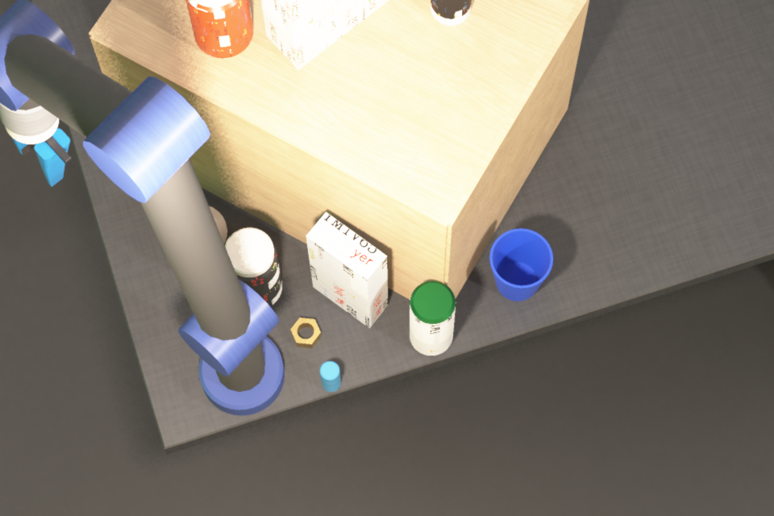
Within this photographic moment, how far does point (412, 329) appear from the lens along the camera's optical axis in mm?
2211

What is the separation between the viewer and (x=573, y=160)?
7.730 ft

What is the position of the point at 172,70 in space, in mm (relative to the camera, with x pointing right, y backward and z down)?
(-237, -2061, -208)

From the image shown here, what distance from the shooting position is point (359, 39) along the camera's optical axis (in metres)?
2.072

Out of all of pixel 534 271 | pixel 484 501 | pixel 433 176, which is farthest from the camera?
pixel 484 501

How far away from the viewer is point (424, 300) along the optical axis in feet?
7.061

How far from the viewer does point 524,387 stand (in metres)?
3.106

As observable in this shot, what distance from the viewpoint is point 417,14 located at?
6.833 ft

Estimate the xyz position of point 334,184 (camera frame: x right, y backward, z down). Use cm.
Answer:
(-5.9, -206.9, -8.2)

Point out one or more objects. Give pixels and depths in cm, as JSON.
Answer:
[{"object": "jar", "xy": [255, 262], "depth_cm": 217.0}, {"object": "nut", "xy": [302, 324], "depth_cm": 227.1}]

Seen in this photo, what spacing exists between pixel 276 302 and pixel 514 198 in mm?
327

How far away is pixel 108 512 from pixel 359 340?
0.926m

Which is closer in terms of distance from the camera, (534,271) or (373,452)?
(534,271)

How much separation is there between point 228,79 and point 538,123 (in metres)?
0.391

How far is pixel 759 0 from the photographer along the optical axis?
2431mm

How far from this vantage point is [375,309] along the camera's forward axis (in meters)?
2.242

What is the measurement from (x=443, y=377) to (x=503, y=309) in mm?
836

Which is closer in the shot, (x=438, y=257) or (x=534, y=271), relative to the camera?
(x=438, y=257)
